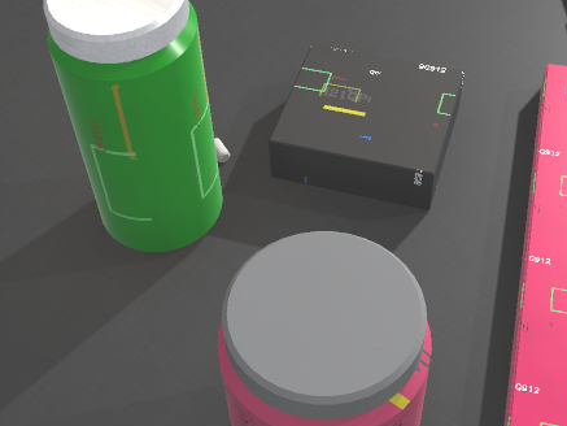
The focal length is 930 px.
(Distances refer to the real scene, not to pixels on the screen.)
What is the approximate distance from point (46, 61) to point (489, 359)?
32.1 centimetres

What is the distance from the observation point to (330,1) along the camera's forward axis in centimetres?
59.5

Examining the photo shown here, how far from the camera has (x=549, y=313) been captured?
423mm

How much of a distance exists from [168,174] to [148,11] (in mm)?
83

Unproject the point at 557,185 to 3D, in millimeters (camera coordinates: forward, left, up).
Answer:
(470, -136, 14)

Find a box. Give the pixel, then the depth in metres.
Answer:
(367, 126), 0.485 metres

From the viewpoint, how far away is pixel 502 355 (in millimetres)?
431

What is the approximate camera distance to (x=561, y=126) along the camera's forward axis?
1.621 feet

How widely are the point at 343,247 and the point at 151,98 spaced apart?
0.11 meters

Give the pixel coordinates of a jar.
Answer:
[136,95]

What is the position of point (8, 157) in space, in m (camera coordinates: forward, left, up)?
(0.522, 0.155, 0.031)

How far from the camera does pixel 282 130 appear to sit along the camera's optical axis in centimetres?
48.5

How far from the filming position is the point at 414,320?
1.045ft

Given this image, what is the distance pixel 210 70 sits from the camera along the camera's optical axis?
55.9 centimetres

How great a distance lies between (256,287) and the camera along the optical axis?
329mm

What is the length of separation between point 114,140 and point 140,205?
44 millimetres
